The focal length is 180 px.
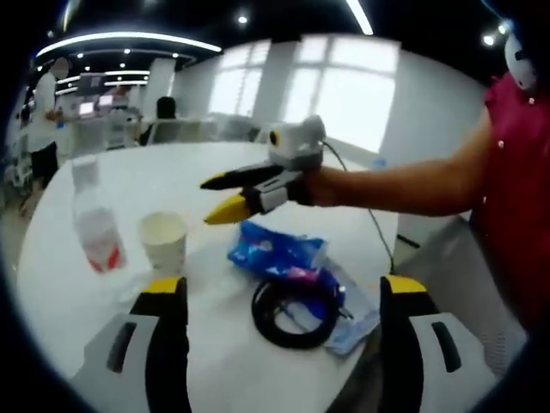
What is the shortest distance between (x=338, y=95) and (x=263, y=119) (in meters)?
1.417

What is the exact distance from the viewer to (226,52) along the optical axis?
125.86 inches

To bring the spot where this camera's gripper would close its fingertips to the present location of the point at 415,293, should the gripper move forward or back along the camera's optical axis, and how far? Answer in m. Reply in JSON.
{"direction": "back", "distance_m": 0.056}

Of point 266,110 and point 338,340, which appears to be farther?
point 266,110

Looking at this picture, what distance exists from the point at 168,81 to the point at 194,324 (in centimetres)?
618.8

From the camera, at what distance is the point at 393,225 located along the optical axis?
0.546 meters

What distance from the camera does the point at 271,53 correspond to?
102.61 inches

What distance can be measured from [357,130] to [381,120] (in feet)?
1.294

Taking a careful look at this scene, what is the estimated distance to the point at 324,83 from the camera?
228.9cm

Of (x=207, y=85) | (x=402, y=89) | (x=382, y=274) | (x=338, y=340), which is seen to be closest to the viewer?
(x=338, y=340)

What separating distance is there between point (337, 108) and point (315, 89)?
49.4cm

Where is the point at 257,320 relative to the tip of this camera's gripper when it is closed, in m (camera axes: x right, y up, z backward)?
(-0.026, -0.087, -0.055)

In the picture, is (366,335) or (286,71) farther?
(286,71)

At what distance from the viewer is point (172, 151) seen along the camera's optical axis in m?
0.777

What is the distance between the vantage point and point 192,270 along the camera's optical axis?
9.24 inches

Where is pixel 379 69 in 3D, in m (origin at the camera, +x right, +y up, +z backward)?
(1.344, 1.837, -1.748)

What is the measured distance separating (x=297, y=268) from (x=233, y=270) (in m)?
0.102

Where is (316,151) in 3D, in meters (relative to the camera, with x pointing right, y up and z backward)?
(0.048, 0.070, -0.244)

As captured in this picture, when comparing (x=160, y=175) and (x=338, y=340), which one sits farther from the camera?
(x=160, y=175)

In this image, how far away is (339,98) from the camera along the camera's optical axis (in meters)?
2.234

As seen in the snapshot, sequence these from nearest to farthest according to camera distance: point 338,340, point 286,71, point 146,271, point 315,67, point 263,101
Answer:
point 338,340 → point 146,271 → point 315,67 → point 286,71 → point 263,101

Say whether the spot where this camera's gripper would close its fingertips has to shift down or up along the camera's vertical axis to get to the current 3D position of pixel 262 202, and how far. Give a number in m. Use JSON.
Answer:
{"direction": "up", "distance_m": 0.050}

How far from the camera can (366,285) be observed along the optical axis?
0.921 ft

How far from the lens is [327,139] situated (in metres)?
2.503

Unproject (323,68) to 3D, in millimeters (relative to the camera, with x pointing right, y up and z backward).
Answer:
(639, 2066, -2212)

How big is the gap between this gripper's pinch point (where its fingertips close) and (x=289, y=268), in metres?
0.112

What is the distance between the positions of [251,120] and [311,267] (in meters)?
3.458
